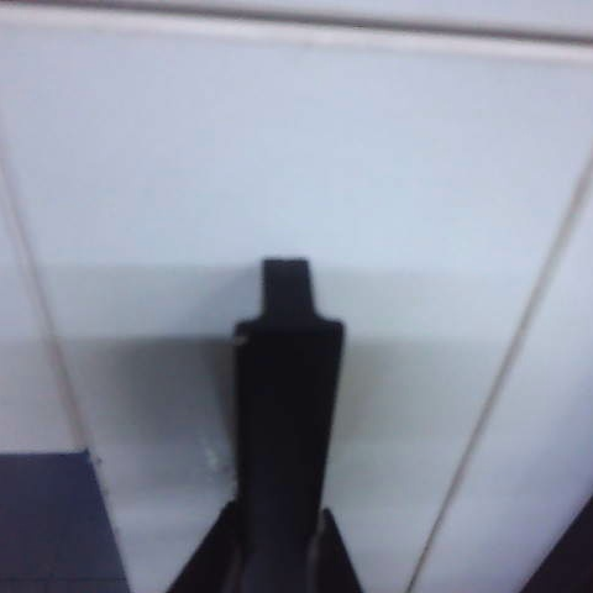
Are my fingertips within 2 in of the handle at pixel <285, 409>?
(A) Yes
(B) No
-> (A) Yes
